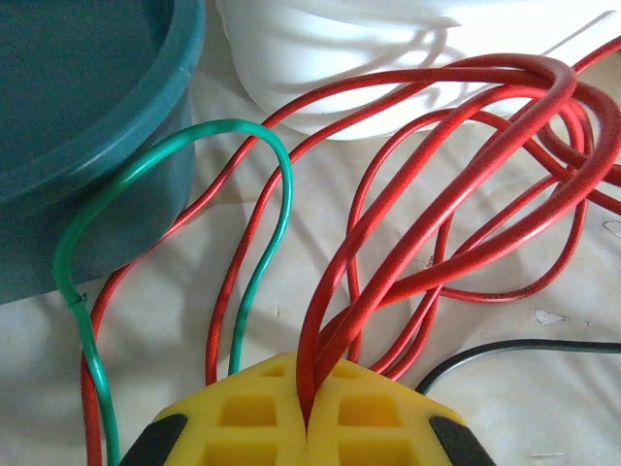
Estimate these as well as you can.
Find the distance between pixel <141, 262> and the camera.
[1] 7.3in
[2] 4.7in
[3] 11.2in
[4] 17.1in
[2]
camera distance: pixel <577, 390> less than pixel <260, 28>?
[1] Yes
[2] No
[2]
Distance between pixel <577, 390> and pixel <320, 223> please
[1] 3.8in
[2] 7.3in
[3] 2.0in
[1]
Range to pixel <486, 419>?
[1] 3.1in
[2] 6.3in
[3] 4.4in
[3]
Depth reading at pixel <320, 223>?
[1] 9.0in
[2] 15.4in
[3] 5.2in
[3]
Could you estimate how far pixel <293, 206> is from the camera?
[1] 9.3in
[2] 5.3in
[2]
